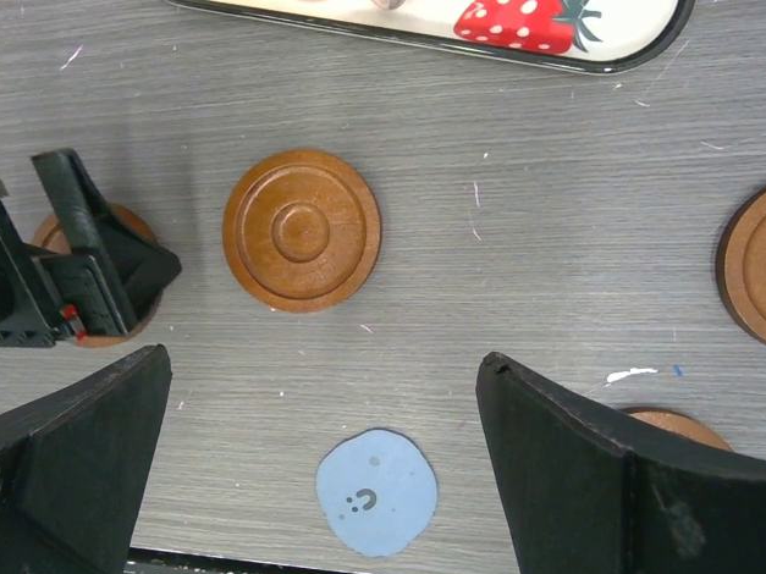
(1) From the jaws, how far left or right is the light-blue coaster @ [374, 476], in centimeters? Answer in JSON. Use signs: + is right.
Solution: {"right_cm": 3.3}
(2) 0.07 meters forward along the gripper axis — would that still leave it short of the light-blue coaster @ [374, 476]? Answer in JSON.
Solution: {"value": false}
